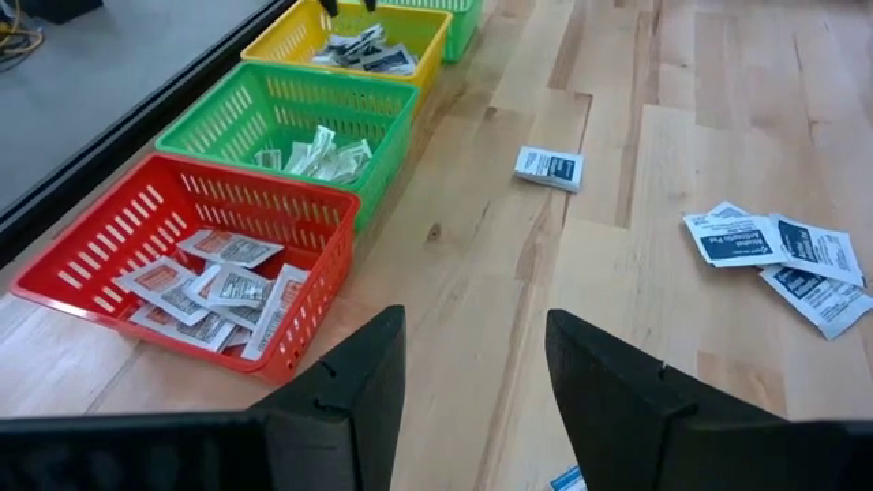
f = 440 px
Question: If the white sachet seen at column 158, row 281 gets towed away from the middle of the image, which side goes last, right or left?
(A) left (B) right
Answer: B

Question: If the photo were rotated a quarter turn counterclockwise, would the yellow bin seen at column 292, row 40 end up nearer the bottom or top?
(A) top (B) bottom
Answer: B

